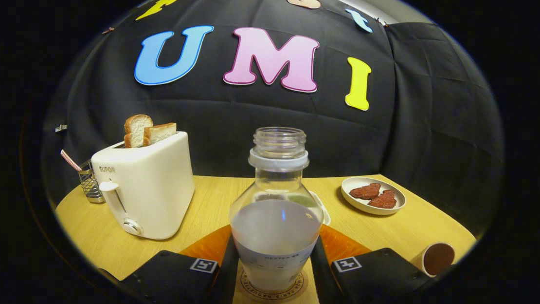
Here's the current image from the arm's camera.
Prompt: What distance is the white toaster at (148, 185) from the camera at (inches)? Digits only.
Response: 6.0

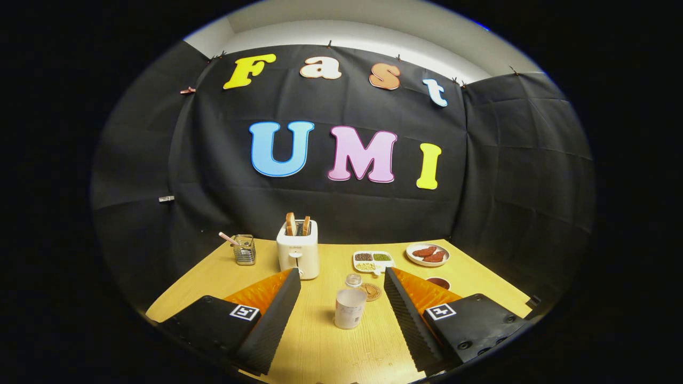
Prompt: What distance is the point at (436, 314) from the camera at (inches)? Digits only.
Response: 2.3

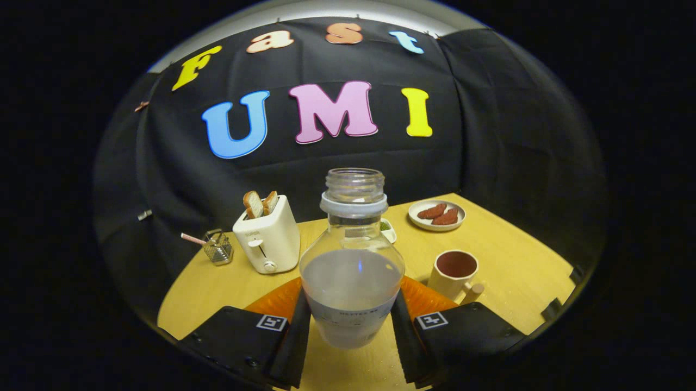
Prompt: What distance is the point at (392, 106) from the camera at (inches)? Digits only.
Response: 27.0

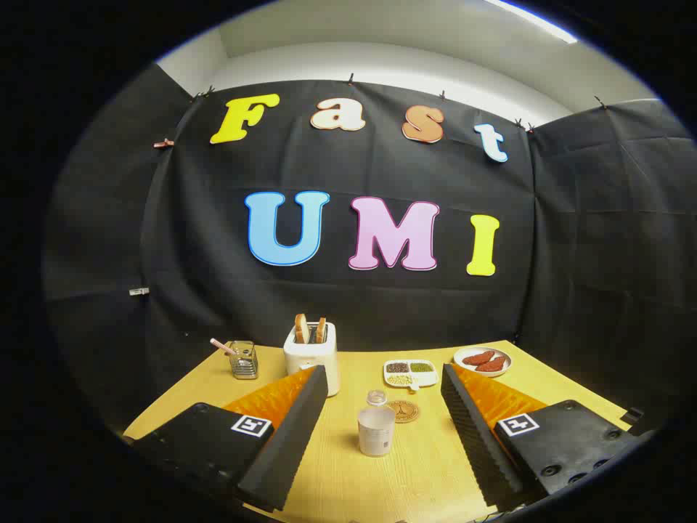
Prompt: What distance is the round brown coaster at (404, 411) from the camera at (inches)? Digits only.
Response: 16.7

